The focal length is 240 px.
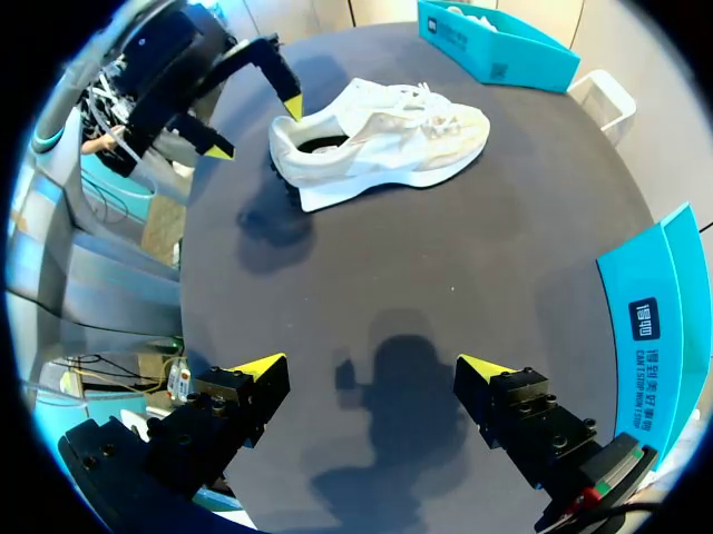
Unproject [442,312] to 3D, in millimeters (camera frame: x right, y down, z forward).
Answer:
(77, 42, 245)

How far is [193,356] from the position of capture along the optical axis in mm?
267

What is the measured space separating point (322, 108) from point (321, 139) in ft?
0.548

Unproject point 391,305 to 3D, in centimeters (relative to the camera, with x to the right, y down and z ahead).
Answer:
(2.1, 3.5, 25.4)

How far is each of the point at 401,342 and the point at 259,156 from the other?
1.228ft

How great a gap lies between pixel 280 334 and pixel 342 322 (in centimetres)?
8.0

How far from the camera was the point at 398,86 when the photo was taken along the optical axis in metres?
0.217

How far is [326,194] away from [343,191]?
2.1 centimetres

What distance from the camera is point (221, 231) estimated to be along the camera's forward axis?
0.310m

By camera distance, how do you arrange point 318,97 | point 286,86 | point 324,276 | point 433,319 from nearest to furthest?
point 286,86 < point 433,319 < point 324,276 < point 318,97

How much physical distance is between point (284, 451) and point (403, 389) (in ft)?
0.593

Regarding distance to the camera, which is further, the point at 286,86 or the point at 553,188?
the point at 553,188

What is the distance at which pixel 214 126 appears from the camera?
1.326 ft

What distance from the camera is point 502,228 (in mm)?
258

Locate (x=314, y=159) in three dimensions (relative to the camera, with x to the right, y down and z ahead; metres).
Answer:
(-0.059, -0.117, 0.215)

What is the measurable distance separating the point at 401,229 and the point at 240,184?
281 mm

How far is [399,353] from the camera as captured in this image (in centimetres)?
24.1

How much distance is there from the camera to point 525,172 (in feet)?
0.894

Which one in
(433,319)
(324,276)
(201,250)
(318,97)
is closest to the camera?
(433,319)

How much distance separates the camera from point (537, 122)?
29.4 centimetres

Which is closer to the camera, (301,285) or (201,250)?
(301,285)

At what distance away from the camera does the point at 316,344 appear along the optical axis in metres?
0.253

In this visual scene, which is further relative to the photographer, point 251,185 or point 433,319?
point 251,185
